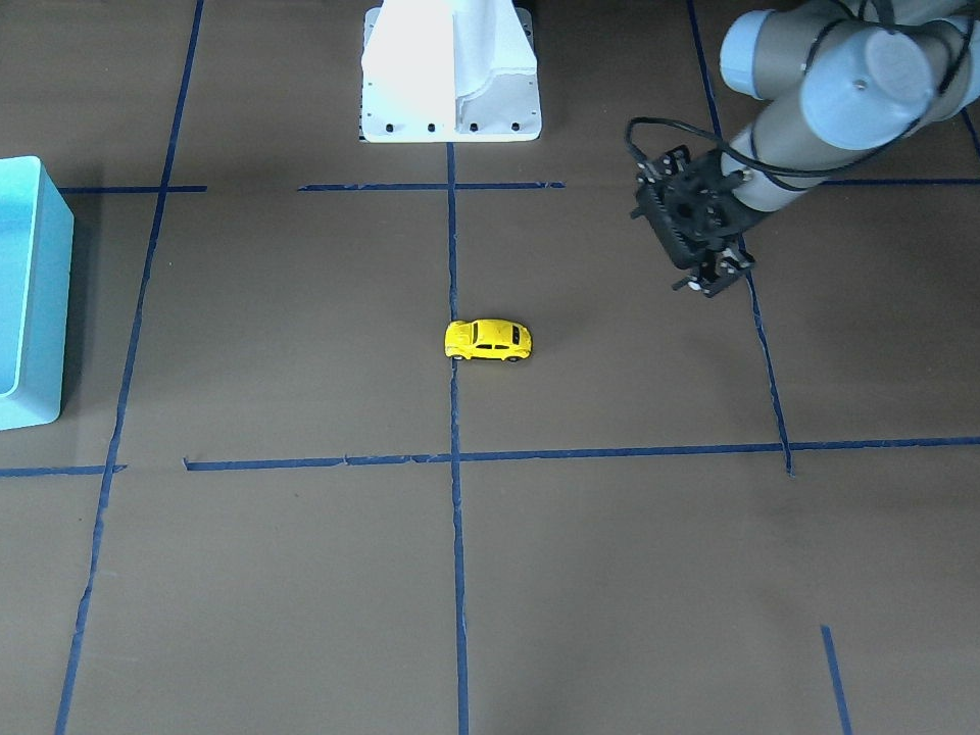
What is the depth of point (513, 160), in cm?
101.8
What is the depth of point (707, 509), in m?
0.818
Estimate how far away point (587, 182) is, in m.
1.008
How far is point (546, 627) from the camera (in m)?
0.758
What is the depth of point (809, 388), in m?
0.889
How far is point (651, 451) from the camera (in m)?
0.845
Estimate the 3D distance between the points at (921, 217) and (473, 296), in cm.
65.7
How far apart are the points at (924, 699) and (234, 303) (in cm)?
91.9
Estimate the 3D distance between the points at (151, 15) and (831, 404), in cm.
115.5
